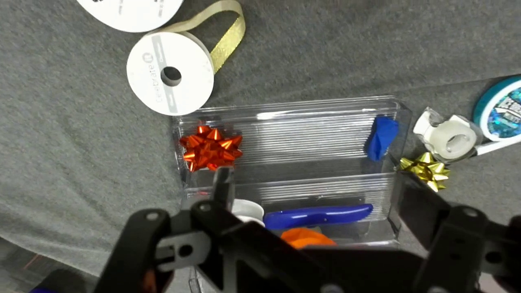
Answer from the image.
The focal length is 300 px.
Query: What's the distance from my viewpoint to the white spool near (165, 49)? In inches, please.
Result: Looks like 10.9 in.
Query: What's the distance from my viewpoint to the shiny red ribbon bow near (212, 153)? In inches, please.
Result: Looks like 12.9 in.
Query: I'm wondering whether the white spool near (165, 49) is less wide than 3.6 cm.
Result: no
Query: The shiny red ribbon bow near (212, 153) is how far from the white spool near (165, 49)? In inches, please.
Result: Approximately 4.5 in.
